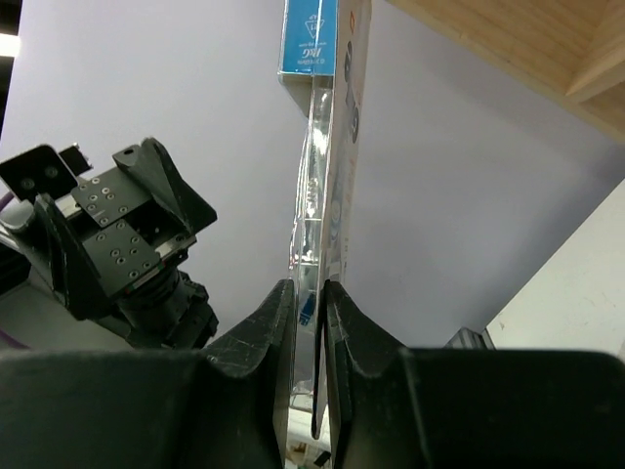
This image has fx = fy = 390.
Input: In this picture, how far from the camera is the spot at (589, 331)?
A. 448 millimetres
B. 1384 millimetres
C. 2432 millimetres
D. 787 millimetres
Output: A
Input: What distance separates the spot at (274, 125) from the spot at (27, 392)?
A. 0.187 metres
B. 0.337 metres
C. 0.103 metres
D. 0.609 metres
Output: D
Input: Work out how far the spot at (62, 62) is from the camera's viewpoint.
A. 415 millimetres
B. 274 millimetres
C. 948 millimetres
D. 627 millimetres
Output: D
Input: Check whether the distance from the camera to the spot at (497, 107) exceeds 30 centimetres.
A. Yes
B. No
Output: A
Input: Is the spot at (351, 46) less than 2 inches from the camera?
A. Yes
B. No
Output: B
